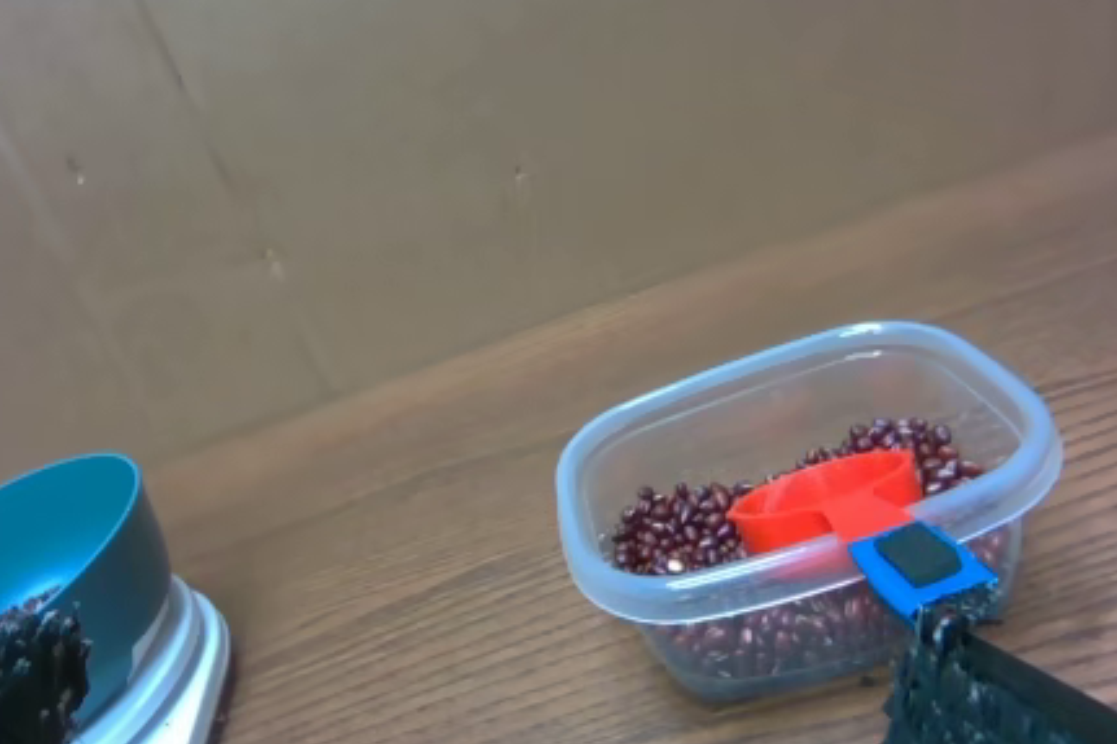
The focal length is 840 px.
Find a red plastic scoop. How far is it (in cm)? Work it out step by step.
Pixel: (843, 499)
Edge pixels: (738, 530), (918, 479)
Size in pixels = sqrt((918 - 738)**2 + (530 - 479)**2) = 187 px
Real size ~ 6.2 cm
Distance from the camera = focal length * real size / size in pixels = 840 * 6.2 / 187 = 27.9 cm
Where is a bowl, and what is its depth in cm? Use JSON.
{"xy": [60, 532], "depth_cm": 44.1}
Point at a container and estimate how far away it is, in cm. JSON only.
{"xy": [763, 626], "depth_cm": 25.7}
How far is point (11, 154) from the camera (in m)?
0.578
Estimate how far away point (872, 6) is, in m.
0.541
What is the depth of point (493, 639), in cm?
36.2
